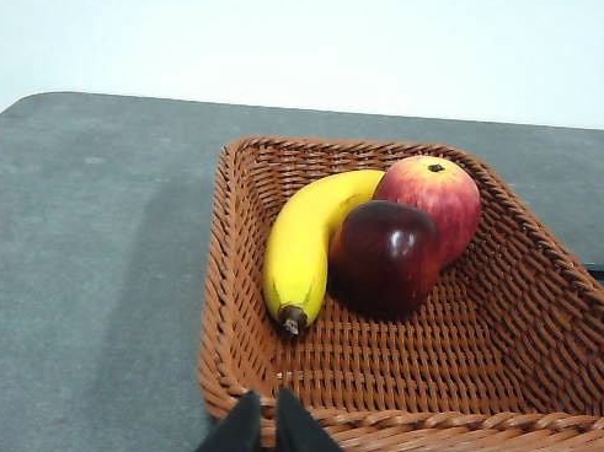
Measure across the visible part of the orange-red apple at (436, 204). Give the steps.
Actual span ~ 6.9 cm
Edges: (399, 161), (469, 241)
Apparent span = sqrt((469 - 399)**2 + (241 - 161)**2) = 106 px
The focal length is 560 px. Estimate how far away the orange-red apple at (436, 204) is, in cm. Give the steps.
Distance from the camera = focal length * actual span / apparent span = 560 * 6.9 / 106 = 36.5 cm
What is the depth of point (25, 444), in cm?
25.2
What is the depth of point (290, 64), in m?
0.691
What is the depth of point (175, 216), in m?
0.444
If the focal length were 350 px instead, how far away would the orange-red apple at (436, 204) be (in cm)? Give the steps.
Distance from the camera = focal length * actual span / apparent span = 350 * 6.9 / 106 = 22.8 cm
